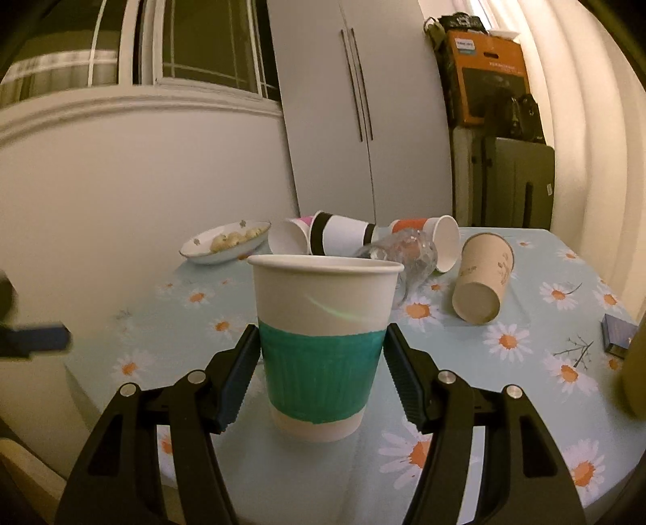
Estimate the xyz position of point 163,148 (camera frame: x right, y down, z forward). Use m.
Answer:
(-0.530, -0.405, 0.645)

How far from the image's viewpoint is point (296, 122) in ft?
4.543

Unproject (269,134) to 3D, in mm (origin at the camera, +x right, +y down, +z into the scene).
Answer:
(-299, -801, 1307)

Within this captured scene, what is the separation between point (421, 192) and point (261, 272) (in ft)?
4.932

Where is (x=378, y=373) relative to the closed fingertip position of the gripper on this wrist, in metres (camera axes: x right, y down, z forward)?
(0.047, 0.049, 0.057)

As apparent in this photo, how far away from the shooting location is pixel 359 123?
1.286 meters

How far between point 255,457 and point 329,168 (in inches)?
60.88

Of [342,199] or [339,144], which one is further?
[342,199]

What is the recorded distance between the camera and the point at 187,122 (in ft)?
2.367

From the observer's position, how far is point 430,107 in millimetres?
1114

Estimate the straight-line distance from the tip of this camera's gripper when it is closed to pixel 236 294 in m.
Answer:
0.240

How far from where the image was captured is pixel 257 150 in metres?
1.207

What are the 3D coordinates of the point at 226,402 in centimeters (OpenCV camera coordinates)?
(-3.2, 4.6, 7.2)

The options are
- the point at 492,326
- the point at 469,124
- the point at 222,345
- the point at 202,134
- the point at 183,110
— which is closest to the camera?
the point at 492,326

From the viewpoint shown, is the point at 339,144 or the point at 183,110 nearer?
the point at 183,110

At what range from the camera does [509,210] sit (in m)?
0.810

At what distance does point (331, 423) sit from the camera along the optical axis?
0.103 meters

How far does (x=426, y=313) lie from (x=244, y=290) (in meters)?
0.243

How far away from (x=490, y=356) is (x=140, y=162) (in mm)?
907

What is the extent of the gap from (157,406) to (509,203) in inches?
46.28

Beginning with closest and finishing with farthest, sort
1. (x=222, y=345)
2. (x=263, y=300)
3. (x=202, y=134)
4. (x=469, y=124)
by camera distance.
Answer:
1. (x=263, y=300)
2. (x=222, y=345)
3. (x=202, y=134)
4. (x=469, y=124)

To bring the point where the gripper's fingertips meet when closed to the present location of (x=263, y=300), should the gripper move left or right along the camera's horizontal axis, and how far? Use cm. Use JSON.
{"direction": "left", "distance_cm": 2.4}

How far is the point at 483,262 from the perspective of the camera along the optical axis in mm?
205

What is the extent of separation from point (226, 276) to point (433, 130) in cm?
139.3

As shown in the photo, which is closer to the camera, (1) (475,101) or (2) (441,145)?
(1) (475,101)

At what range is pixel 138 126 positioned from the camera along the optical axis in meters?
0.523

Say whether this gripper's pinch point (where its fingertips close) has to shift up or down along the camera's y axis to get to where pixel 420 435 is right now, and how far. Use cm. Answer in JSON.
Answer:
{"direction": "down", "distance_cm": 7.5}
